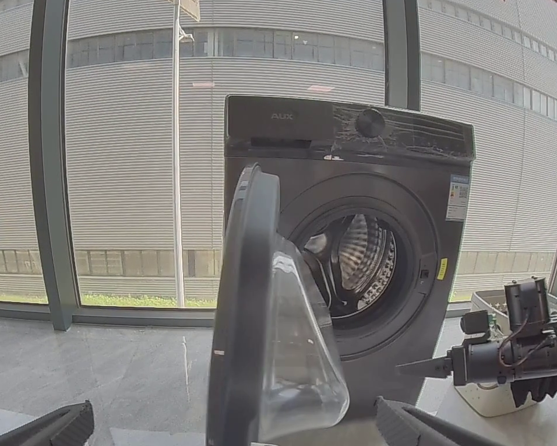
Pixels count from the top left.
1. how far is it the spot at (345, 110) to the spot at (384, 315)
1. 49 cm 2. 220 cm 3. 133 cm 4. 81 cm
1.
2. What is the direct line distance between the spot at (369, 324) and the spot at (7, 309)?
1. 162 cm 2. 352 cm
1.
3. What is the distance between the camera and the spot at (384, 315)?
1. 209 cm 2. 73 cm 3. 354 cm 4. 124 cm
2.
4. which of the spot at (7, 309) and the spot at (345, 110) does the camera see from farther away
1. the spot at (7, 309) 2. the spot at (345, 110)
1.
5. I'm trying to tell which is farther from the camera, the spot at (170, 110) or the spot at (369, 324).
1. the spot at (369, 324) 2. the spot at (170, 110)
2.
